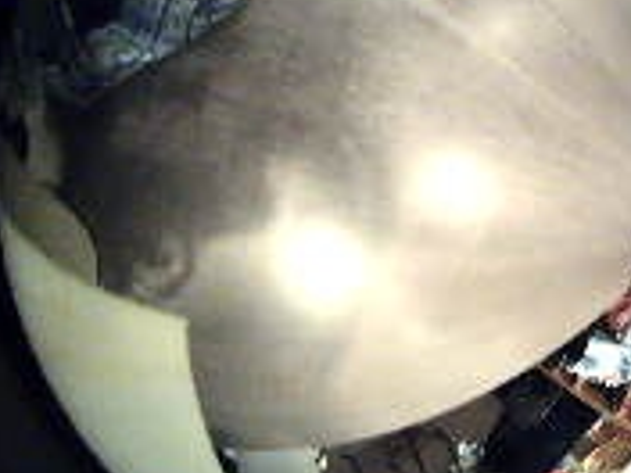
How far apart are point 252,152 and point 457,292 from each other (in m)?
0.15

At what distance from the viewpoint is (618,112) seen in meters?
0.12

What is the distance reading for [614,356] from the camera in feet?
2.16

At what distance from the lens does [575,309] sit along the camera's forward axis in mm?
228

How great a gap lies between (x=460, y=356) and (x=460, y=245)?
0.358ft

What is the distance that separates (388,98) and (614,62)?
0.24m

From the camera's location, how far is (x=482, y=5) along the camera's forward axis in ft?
0.30

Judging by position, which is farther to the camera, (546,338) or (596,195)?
(546,338)

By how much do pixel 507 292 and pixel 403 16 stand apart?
21.0cm

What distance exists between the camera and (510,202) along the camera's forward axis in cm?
14.8

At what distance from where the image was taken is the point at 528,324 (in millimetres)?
210

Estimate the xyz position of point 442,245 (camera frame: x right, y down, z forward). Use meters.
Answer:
(0.073, 0.008, 0.154)

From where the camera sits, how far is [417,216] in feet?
0.47

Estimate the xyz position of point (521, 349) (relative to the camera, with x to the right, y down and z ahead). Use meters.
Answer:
(0.187, 0.134, 0.225)

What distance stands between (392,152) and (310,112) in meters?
0.04

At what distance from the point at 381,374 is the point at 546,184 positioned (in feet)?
0.61

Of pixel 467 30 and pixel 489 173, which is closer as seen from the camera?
pixel 467 30

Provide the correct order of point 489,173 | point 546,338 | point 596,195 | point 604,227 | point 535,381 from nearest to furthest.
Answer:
point 489,173 < point 596,195 < point 604,227 < point 546,338 < point 535,381

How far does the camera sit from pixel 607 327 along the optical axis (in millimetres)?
779

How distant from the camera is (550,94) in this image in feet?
0.38

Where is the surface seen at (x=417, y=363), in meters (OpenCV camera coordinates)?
(0.064, 0.098, 0.195)

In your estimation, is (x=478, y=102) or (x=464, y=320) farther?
(x=464, y=320)

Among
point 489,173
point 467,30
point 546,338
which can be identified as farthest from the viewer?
point 546,338
